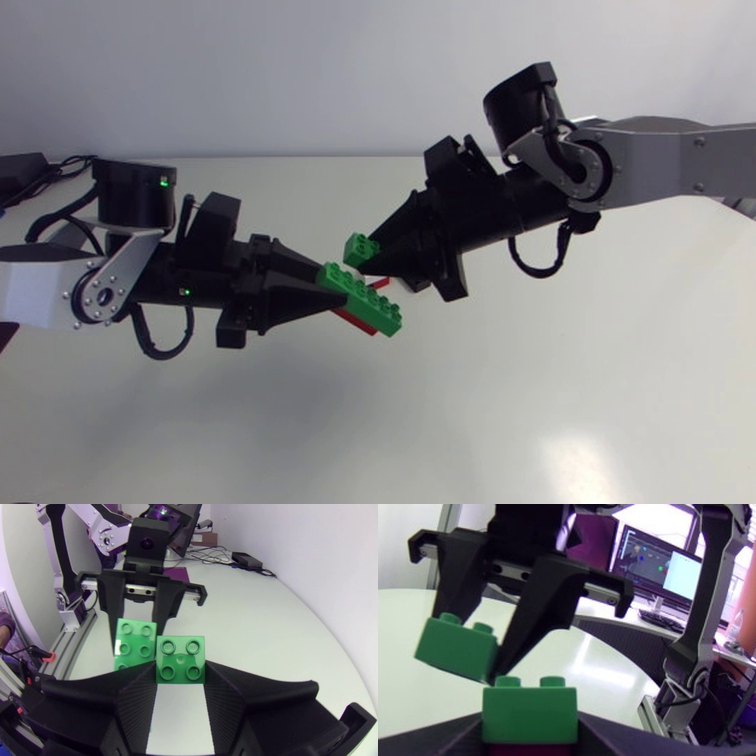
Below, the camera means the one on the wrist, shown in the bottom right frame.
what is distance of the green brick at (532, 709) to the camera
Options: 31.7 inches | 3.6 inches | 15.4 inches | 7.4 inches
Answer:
3.6 inches
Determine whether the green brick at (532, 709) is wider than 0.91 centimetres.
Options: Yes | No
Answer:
Yes
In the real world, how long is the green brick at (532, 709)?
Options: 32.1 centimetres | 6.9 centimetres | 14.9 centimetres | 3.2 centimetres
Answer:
3.2 centimetres
